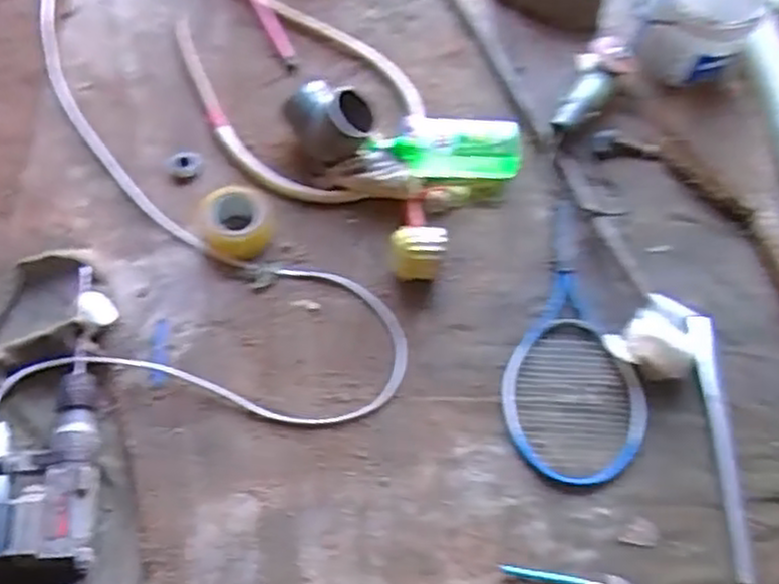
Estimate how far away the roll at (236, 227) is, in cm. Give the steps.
Endpoints: (236, 184), (236, 260)
Actual size ~ 12.9 cm
Apparent size = 260 - 184 = 76 px
Focal length ~ 750 px
Depth = focal length * actual size / apparent size = 750 * 12.9 / 76 = 127.3 cm
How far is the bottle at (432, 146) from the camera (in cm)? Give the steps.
Endpoints: (362, 147), (522, 154)
Actual size ~ 28.6 cm
Apparent size = sqrt((522 - 362)**2 + (154 - 147)**2) = 160 px
Depth = focal length * actual size / apparent size = 750 * 28.6 / 160 = 134.1 cm
